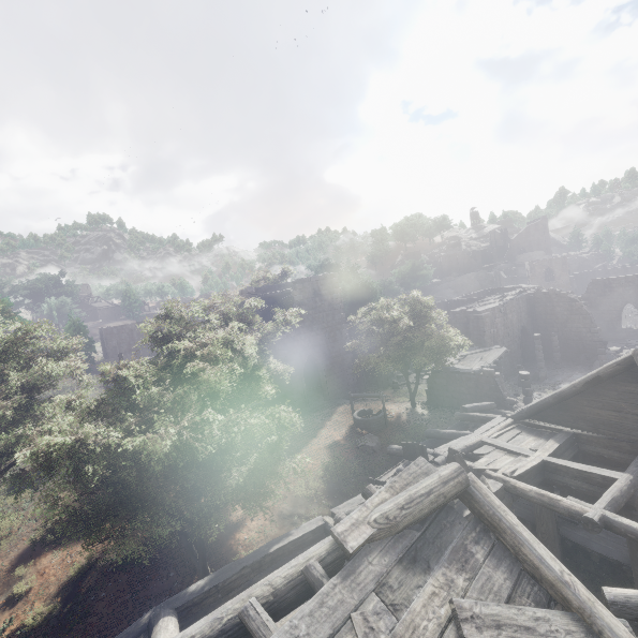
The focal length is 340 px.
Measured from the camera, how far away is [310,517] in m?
13.8

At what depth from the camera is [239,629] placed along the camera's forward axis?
3.90 metres

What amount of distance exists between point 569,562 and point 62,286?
9683 cm

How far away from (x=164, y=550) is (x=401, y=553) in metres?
11.9

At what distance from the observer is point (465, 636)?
3.82 m

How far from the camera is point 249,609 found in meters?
3.80

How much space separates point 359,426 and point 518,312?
901 inches

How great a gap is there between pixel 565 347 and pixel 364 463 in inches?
1102

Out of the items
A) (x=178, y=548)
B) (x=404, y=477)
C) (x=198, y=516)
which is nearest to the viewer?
(x=404, y=477)

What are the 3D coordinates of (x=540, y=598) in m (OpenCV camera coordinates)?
(2.93, 3.68, 4.55)

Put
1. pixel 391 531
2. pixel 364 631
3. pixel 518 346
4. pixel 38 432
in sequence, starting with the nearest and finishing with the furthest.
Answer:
pixel 364 631 → pixel 391 531 → pixel 38 432 → pixel 518 346

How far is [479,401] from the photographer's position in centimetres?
2014

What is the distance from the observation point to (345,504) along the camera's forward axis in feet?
34.2

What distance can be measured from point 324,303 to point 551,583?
22869 millimetres

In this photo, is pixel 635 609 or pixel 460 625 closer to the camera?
pixel 460 625

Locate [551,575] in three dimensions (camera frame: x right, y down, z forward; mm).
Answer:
(3148, 3463, 4664)

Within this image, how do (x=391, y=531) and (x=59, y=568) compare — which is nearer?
(x=391, y=531)

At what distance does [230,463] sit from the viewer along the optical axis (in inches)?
412

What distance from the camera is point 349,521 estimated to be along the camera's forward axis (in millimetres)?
4781

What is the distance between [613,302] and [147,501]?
4681 cm

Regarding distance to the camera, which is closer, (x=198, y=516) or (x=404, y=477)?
(x=404, y=477)

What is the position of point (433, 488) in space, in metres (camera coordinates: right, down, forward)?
(1.76, 2.60, 5.29)

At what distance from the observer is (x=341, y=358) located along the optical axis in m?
27.7
